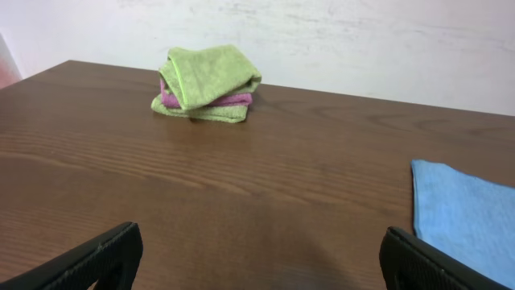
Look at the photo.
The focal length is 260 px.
Q: lateral offset of the green cloth at 226,113 from the end effector's fingertips.
A: left: 5.8 centimeters B: right: 5.8 centimeters
A
Quick sanity check: is the blue cloth at 463,221 closer than 14 centimeters to the end effector tips?
A: Yes B: No
B
For this image, determine the depth of the green cloth at 226,113.
A: 23.5 centimeters B: 45.9 centimeters C: 12.1 centimeters D: 89.5 centimeters
B
